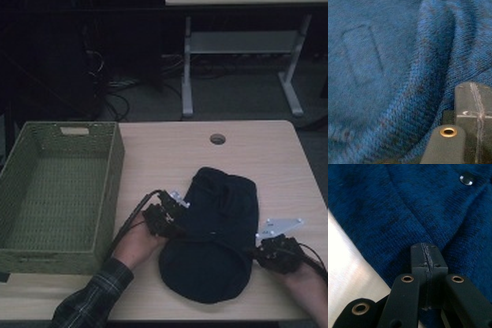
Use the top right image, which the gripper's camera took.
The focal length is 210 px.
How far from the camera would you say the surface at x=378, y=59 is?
12.0 cm

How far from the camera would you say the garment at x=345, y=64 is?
12.2 cm

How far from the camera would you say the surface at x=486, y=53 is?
11.0 cm

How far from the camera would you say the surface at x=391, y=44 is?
12.5 cm

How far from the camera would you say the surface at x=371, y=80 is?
11.2 cm

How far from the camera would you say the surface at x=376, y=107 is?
10.1 cm

